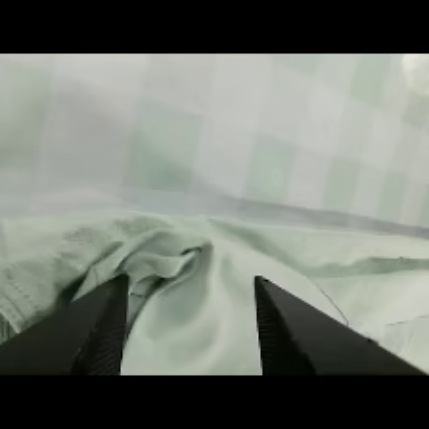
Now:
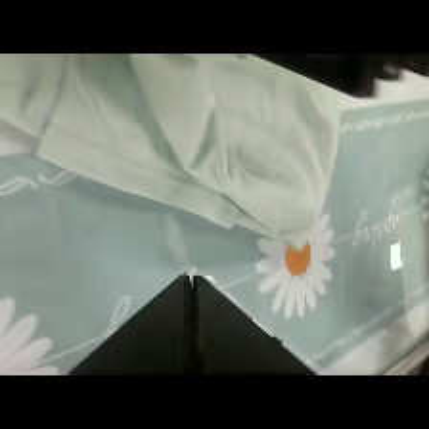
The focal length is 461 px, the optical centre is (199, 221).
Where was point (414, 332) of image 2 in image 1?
out of view
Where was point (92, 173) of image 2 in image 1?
out of view
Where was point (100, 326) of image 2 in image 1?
out of view
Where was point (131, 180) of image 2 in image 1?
out of view
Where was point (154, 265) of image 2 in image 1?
out of view
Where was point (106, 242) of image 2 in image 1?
out of view
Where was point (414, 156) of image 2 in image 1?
out of view
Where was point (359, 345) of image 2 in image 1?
out of view
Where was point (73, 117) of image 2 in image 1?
out of view
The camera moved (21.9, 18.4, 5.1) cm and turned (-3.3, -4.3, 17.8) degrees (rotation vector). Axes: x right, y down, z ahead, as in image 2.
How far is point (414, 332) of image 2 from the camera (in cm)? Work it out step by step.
Same point in image 1: out of view, so can't triangulate
Estimated depth ≈ 60.6 cm
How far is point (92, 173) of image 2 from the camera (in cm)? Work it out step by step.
Same point in image 1: out of view, so can't triangulate
Estimated depth ≈ 31.6 cm
